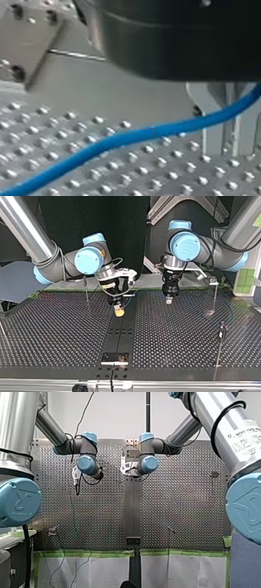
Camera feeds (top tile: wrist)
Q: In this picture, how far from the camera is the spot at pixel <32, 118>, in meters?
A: 0.365 meters
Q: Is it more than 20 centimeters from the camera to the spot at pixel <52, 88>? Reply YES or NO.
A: YES
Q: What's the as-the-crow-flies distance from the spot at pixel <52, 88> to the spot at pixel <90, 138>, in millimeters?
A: 60 millimeters
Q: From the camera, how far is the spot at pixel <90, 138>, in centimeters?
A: 35.2 centimeters
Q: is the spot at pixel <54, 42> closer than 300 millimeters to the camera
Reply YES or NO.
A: NO
